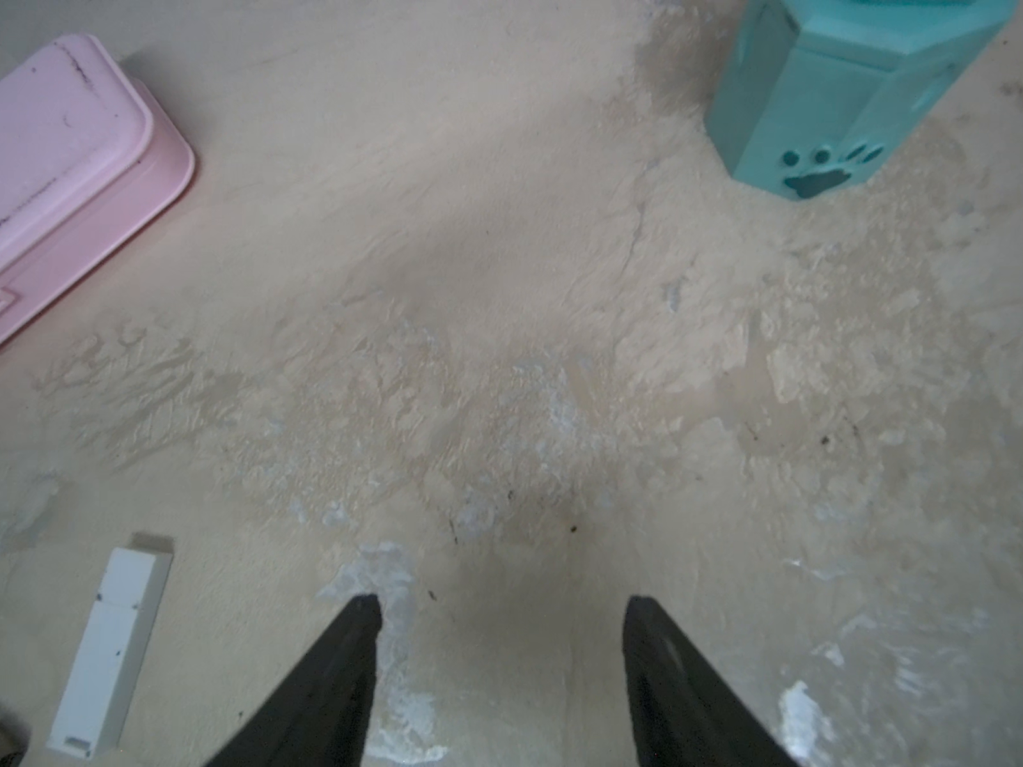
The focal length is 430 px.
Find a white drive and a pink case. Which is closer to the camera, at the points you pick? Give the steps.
White drive: at (110, 650), depth ≈ 14.1 cm
Pink case: at (14, 199), depth ≈ 17.2 cm
Depths: 14.1 < 17.2
Closer to the camera: white drive
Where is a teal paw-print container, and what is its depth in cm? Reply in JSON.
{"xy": [839, 100], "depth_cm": 12.0}
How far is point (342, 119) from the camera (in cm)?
19.8
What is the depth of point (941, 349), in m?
0.13
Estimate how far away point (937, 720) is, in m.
0.11
